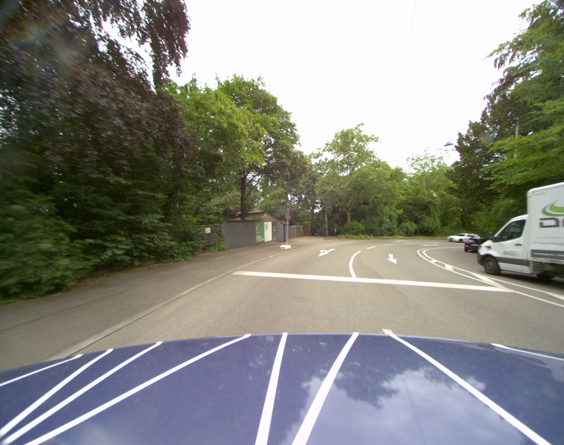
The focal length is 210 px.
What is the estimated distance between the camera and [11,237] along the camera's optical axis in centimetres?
409

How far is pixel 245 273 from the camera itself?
7.47m

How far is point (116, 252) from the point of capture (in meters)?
6.34

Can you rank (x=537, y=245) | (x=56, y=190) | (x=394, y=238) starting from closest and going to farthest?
(x=56, y=190) < (x=537, y=245) < (x=394, y=238)

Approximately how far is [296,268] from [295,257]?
332cm

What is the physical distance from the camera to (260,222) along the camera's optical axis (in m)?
18.7

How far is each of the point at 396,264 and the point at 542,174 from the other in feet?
21.4

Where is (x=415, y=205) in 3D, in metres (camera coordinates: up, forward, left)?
(3.00, 36.65, -23.68)

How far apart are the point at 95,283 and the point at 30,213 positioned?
2350 mm

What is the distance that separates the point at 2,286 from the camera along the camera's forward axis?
13.1 ft

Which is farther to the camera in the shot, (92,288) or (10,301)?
(92,288)

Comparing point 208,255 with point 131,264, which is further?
point 208,255

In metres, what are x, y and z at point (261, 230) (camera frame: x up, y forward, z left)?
(-0.74, 18.78, 1.78)

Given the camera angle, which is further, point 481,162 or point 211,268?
point 481,162

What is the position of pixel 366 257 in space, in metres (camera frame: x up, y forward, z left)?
(-2.25, 13.10, -5.39)

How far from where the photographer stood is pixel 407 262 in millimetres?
11902

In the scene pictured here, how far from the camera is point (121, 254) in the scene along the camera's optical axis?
642 cm

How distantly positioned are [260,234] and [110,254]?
1278 cm

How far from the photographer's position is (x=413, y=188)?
3827 centimetres

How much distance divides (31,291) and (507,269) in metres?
13.3

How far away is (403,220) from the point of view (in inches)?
1515

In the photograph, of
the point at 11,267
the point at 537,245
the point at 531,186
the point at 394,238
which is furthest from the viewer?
the point at 394,238

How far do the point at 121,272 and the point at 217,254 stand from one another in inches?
224
